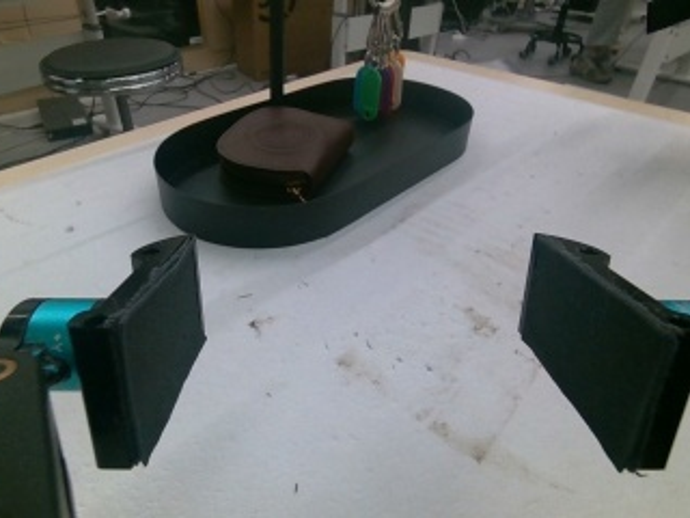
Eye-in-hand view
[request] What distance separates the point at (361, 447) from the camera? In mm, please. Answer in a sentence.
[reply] The point at (361, 447) appears at a camera distance of 187 millimeters.
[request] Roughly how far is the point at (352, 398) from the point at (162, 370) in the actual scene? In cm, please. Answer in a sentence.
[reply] The distance of the point at (352, 398) from the point at (162, 370) is about 13 centimeters.
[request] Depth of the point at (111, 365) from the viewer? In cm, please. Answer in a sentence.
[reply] From where the picture was taken, the point at (111, 365) is about 7 centimeters away.
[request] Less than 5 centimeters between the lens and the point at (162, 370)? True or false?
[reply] False.
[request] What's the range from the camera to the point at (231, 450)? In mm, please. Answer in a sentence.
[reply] The range from the camera to the point at (231, 450) is 183 millimeters.
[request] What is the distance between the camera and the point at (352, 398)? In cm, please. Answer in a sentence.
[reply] Measured from the camera, the point at (352, 398) is 21 centimeters away.
